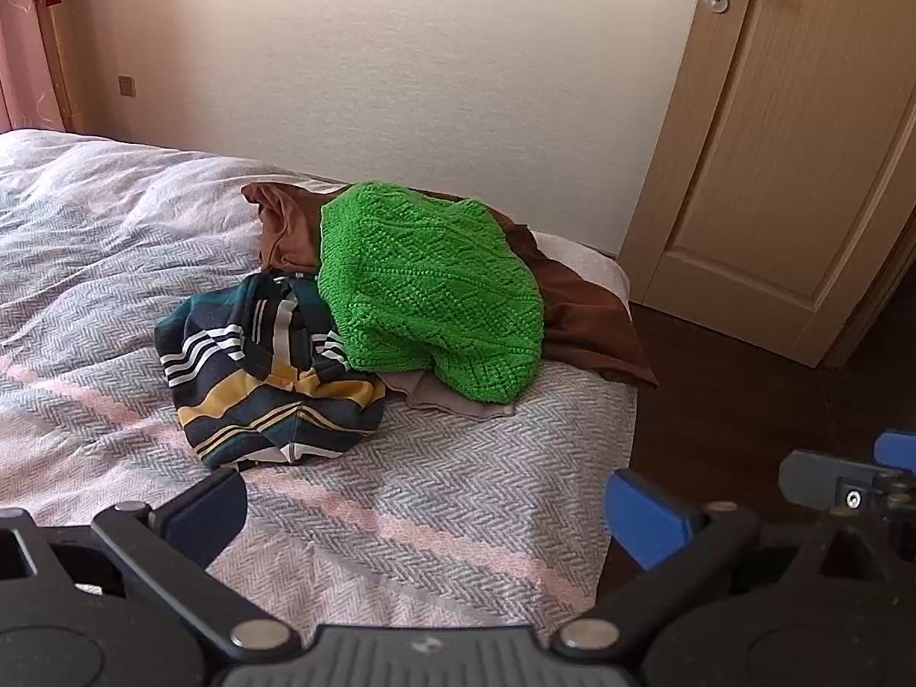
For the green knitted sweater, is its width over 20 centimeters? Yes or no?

yes

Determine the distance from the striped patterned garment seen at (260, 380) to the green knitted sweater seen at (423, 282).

20.6 centimeters

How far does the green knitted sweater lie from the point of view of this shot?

61.7 centimeters

